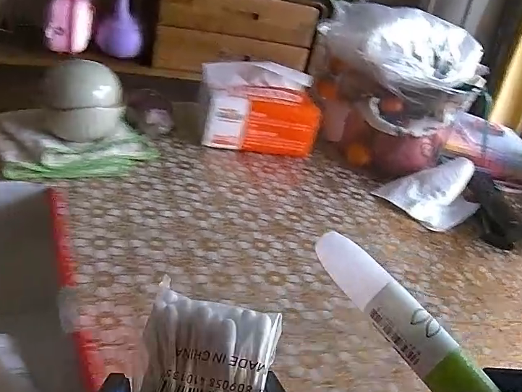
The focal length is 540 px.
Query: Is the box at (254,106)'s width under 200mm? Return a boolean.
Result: True
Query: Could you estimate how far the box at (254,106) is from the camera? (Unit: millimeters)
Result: 589
